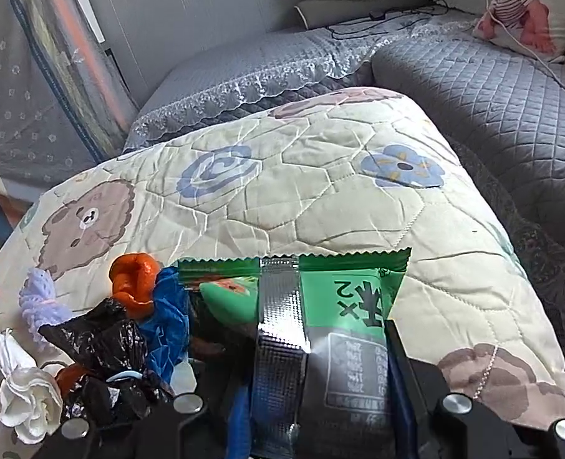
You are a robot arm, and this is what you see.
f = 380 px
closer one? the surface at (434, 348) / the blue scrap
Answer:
the surface at (434, 348)
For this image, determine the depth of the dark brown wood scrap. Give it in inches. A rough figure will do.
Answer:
This photo doesn't show any dark brown wood scrap.
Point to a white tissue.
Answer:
(25, 396)
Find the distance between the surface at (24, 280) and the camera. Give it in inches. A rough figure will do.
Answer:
18 inches
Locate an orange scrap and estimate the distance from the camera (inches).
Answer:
(134, 280), 13 inches
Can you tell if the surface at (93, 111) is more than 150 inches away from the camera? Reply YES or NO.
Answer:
NO
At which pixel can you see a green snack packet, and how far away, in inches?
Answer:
(324, 327), 4 inches
